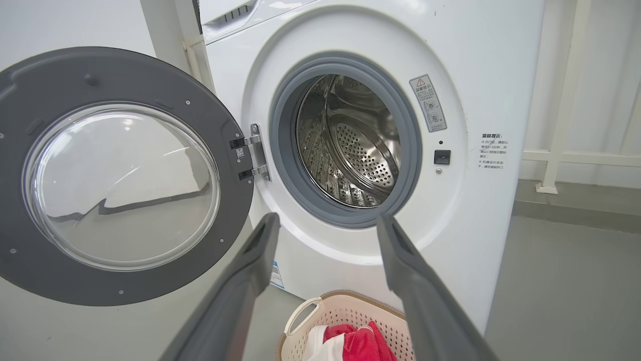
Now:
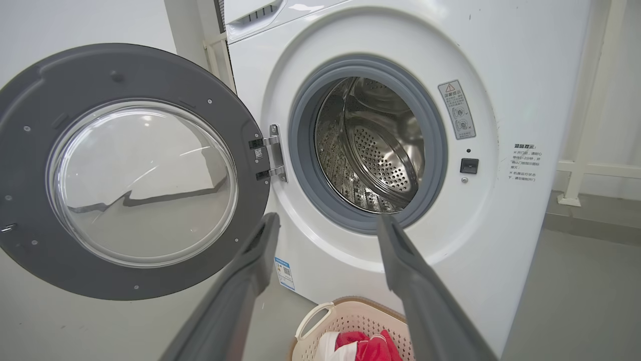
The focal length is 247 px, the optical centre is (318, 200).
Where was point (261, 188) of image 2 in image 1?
[245, 187]
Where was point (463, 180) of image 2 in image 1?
[438, 171]
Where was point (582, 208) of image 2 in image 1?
[559, 195]
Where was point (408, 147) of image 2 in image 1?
[389, 143]
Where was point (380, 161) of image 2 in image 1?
[364, 157]
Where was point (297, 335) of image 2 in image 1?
[286, 330]
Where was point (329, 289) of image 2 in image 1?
[316, 284]
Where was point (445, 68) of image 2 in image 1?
[416, 64]
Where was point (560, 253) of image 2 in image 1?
[538, 240]
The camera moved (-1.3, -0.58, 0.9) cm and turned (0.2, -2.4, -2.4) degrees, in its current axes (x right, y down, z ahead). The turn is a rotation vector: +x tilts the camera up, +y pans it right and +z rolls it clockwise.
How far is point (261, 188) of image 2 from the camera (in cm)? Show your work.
Same point in image 1: (245, 187)
Lens distortion: small
Without the rotation = (245, 187) rotated by (-0.2, 2.4, 2.4) degrees = (257, 185)
Disparity in x = 257 - 261 = -4 px, too small to triangulate
Depth ≈ 58.2 cm
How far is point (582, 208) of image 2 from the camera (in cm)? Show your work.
Same point in image 1: (559, 195)
Lens distortion: too large to triangulate
Depth ≈ 92.8 cm
